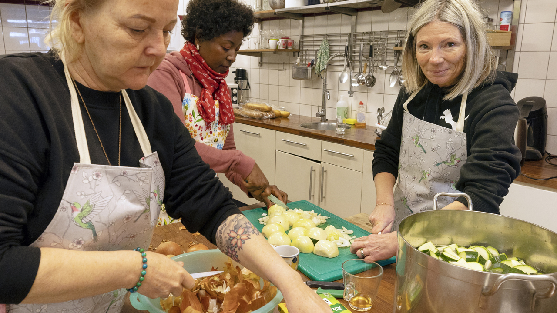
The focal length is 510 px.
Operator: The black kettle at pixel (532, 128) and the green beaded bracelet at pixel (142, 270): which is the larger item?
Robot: The black kettle.
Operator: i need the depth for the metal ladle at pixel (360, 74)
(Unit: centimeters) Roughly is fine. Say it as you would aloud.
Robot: Two hundred seventy-seven centimetres.
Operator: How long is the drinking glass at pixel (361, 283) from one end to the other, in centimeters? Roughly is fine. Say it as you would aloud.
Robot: Eleven centimetres.
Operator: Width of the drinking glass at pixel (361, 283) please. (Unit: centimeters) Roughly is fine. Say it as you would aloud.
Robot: Seven centimetres.
